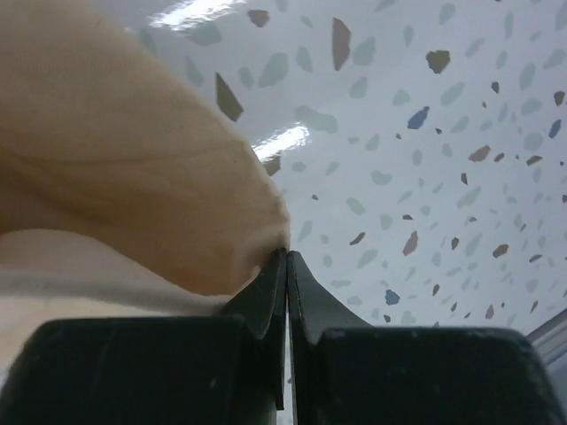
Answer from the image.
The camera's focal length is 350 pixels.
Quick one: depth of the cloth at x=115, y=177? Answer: 7.0 in
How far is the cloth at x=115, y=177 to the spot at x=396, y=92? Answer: 7.0 in
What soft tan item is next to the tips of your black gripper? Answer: Cloth
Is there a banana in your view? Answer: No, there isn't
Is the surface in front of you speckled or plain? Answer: Speckled
